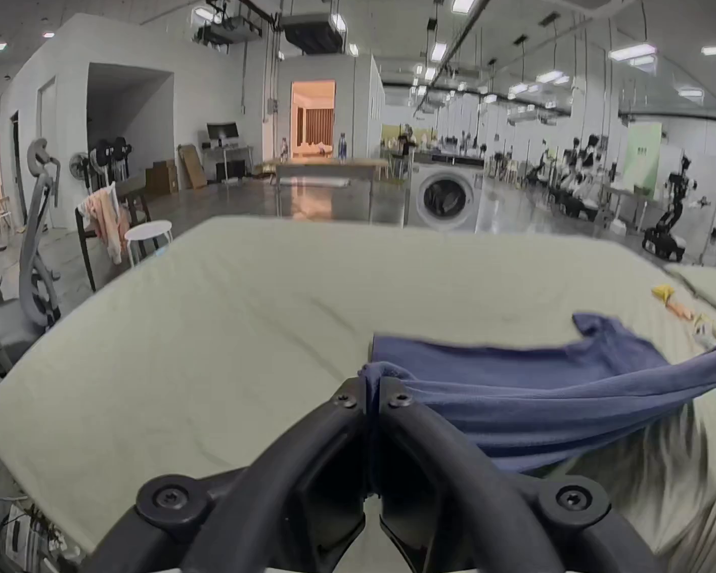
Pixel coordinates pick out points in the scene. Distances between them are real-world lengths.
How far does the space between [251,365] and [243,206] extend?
3.780 metres

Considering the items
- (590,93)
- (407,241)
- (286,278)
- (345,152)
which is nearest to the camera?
(286,278)

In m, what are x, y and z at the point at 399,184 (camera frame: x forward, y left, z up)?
(5.768, -0.881, 2.162)

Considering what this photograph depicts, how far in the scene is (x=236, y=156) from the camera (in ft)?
18.710

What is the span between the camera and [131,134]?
409.1 centimetres

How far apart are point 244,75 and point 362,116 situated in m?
3.069

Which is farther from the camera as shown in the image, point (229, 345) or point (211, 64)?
point (211, 64)

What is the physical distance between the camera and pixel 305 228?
1029 mm

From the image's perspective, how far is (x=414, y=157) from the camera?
2029 mm

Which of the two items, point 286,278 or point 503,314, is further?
point 286,278

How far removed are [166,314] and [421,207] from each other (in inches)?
80.88

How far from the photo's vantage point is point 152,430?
0.297 meters

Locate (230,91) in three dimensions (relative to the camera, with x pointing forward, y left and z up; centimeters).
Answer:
(521.5, 305.7, 443.0)

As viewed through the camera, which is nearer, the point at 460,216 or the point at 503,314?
the point at 503,314

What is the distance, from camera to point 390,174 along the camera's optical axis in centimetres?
622.4

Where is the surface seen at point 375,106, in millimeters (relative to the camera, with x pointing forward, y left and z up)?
(6476, -432, 4681)

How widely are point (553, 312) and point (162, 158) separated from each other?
6.190 meters

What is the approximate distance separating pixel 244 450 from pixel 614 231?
5438mm

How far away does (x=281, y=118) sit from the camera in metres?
6.193

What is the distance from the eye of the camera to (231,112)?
5470 millimetres

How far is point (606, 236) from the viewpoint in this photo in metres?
3.196

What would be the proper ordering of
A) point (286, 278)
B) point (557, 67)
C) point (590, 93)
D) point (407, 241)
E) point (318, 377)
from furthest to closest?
point (557, 67) → point (590, 93) → point (407, 241) → point (286, 278) → point (318, 377)

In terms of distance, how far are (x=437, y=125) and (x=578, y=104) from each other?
3.922 metres
